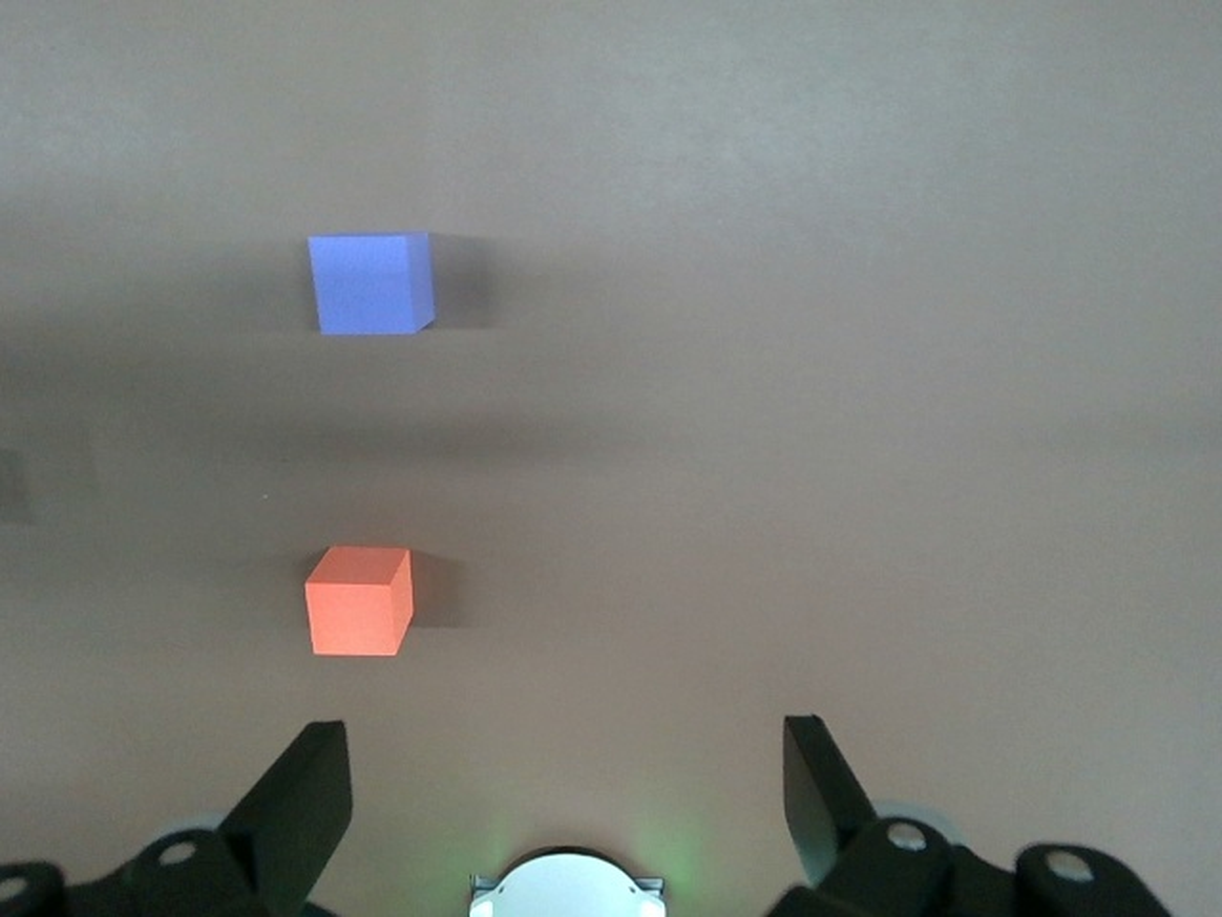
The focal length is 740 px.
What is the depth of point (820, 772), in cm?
12.4
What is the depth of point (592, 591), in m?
0.601
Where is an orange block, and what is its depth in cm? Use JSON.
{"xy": [358, 591], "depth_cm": 53.2}
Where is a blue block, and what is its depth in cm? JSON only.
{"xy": [371, 277], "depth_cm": 45.5}
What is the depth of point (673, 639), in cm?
61.6
